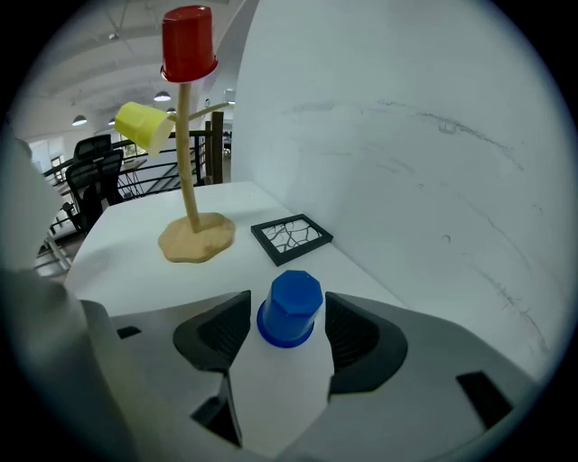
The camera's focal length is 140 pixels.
The distance between the camera and the blue cup @ (292, 309) comes out to 104 millimeters.
In camera coordinates, pixel (333, 187) has a depth of 277 millimeters.
In camera coordinates, pixel (235, 231) has a depth of 290 millimeters.
From where the picture was taken, pixel (210, 237) is about 248 millimeters away.
